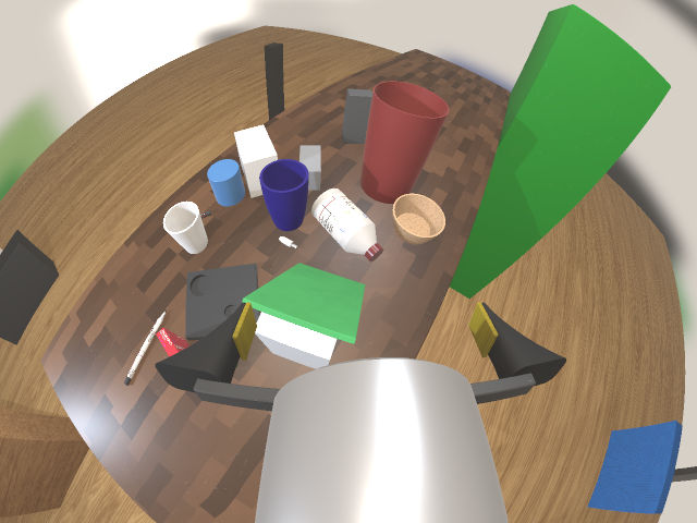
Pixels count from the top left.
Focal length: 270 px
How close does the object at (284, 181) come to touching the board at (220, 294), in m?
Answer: 0.080
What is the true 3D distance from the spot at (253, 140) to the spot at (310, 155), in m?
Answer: 0.118
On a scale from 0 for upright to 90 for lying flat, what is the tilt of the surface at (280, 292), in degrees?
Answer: 40
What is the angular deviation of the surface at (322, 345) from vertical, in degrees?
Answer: 90
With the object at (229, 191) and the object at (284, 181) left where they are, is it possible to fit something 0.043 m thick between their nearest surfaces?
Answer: yes
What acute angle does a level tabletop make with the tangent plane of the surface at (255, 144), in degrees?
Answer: 0
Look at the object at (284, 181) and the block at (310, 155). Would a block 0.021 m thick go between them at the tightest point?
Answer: yes
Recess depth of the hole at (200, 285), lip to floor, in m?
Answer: 0.007
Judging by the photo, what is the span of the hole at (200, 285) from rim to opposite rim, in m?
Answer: 0.038
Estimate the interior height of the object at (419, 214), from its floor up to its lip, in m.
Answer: 0.041
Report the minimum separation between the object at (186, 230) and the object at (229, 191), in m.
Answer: 0.061
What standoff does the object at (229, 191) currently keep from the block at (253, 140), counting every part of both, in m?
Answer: 0.007
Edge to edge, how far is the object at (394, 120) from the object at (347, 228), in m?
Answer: 0.064
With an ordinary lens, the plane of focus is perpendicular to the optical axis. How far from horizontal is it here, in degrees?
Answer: 29
